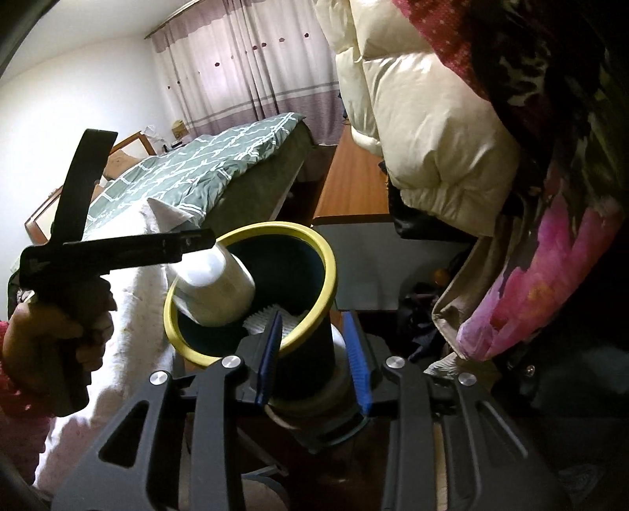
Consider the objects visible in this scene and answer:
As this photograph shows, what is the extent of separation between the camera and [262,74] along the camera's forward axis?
86.78 inches

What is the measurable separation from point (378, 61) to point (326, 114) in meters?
2.730

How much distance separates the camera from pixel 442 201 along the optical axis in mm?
146

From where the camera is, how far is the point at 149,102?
89.57 inches

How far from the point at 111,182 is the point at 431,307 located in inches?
110.87

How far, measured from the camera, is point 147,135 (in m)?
2.377

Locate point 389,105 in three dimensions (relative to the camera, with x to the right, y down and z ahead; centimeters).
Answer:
(5.4, -10.7, 14.1)

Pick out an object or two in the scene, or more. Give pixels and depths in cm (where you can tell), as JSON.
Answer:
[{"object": "bin", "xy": [326, 252], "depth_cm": 29.3}, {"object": "pleated white paper", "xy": [262, 317]}]

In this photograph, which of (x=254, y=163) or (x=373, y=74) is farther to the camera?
(x=254, y=163)

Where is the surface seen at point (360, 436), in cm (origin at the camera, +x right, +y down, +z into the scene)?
(16.3, 60.9, 64.1)

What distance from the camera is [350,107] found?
246 millimetres

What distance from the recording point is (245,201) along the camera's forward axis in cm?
108.8

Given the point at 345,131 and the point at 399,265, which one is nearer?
the point at 399,265

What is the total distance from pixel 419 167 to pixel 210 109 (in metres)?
3.409

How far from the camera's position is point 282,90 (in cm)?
233.6

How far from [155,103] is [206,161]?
8.205 feet

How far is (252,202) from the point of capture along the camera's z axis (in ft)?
3.762

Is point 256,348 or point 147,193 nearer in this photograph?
point 256,348
